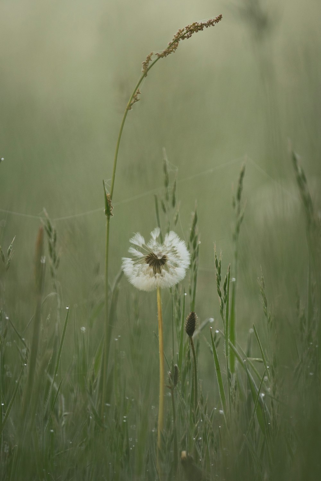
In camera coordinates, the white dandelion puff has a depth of 357 millimetres.
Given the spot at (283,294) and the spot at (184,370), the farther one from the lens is the spot at (184,370).
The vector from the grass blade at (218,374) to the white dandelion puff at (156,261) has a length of 82 millimetres.
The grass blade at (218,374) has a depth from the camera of 329 millimetres.
